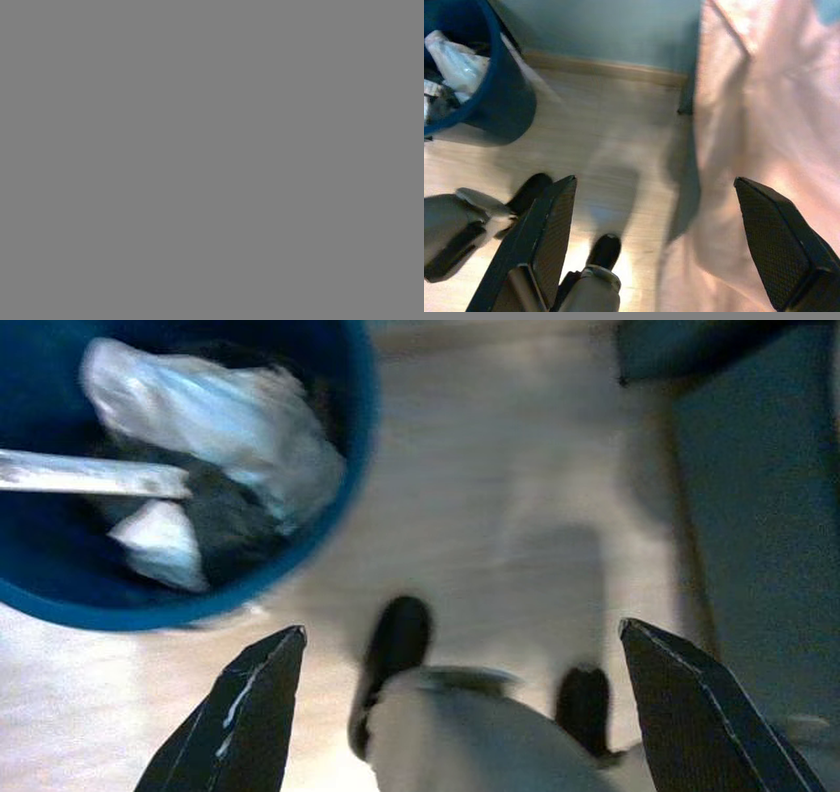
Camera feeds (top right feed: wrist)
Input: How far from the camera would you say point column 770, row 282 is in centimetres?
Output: Point column 770, row 282 sits about 8.2cm away.
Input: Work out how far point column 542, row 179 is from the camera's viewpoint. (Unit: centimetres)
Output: Estimated at 66.0cm.
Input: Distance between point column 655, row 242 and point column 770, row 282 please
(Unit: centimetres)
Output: Approximately 61.3cm.
